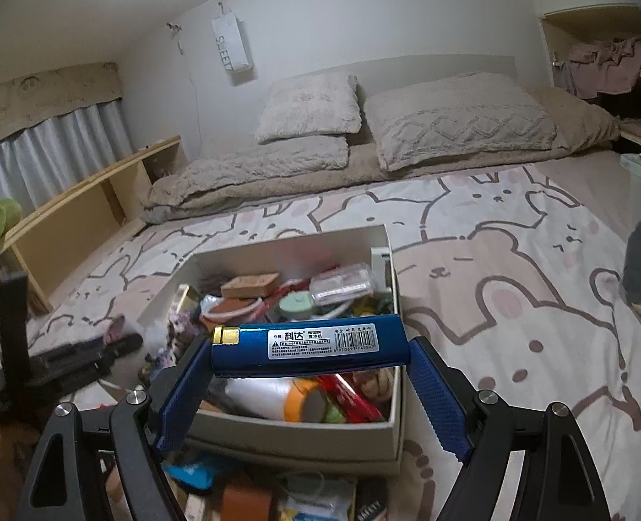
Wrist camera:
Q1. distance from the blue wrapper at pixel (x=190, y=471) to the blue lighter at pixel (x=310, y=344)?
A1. about 9 inches

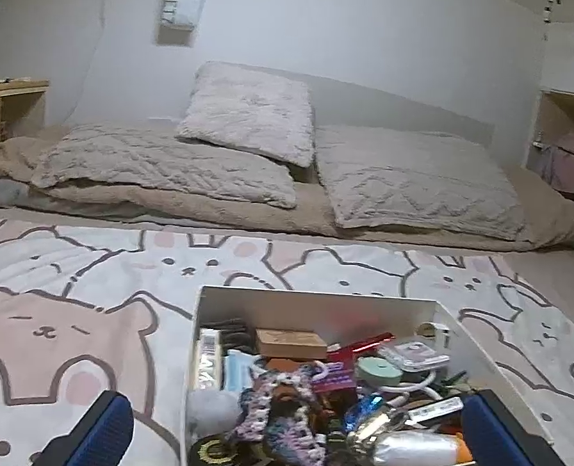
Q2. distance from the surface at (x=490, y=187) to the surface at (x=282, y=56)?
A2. about 32 inches

